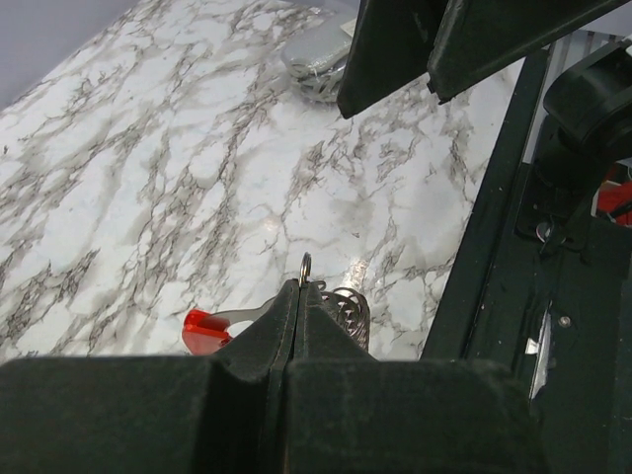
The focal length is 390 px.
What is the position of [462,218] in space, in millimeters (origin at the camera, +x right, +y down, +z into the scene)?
(164, -26, 439)

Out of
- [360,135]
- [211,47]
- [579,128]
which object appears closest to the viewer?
[579,128]

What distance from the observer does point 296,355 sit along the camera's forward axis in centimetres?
8.0

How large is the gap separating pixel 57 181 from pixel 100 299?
0.206 m

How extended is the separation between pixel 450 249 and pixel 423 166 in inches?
4.74

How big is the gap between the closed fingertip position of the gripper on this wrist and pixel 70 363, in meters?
0.117

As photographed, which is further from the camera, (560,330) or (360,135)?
(360,135)

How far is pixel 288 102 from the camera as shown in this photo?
1.840 ft

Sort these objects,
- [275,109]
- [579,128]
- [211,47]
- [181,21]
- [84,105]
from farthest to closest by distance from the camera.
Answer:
1. [181,21]
2. [211,47]
3. [84,105]
4. [275,109]
5. [579,128]

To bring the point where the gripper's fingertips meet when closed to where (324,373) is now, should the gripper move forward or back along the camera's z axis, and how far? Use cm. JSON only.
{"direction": "back", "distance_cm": 11.6}

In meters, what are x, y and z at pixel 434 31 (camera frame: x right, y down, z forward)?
(0.068, -0.123, 0.225)

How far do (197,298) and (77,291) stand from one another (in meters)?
0.139

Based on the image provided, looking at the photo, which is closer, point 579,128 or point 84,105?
point 579,128

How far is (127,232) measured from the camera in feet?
1.513

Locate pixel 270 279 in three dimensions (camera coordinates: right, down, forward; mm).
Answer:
(-52, 41, 415)

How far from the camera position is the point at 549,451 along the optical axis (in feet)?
1.034

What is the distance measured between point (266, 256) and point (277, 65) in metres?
0.343

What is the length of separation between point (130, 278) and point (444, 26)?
0.405 m

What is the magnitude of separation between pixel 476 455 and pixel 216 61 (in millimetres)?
694

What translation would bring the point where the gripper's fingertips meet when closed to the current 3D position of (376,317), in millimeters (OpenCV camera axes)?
(64, 57, 237)

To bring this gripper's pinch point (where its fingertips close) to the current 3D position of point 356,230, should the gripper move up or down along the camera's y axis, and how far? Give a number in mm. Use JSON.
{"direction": "up", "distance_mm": 31}

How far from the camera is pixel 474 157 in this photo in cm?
48.4

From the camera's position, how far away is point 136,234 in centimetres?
45.8

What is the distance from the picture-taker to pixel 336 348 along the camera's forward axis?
84 millimetres

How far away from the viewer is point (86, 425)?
0.100ft

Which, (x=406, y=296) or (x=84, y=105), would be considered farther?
(x=84, y=105)

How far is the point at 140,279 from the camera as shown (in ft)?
1.398
